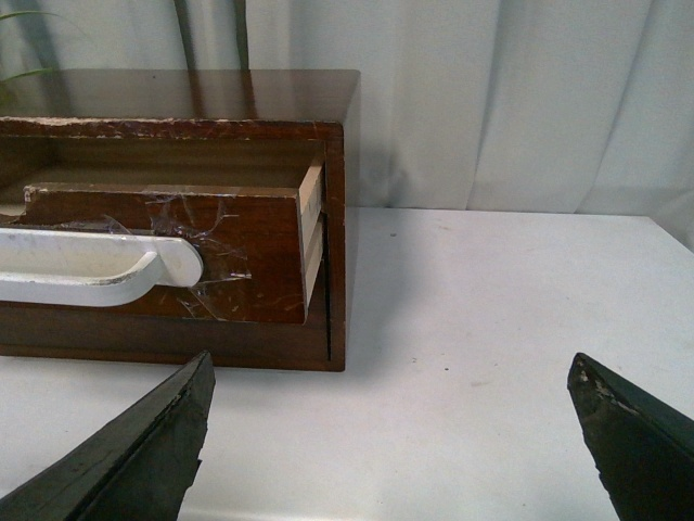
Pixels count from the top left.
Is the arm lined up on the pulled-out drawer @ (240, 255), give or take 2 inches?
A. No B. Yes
A
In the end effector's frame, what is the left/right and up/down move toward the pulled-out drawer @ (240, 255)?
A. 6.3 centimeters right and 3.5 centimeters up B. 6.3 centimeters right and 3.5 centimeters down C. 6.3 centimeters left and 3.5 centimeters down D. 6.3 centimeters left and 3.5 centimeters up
C
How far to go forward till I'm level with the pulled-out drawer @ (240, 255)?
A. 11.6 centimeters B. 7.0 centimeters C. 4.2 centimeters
A
